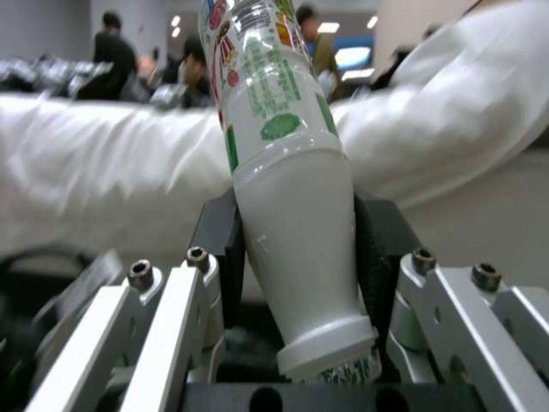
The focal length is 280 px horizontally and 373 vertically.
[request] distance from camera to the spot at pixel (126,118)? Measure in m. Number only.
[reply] 0.431
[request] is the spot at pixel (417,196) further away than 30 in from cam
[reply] nope
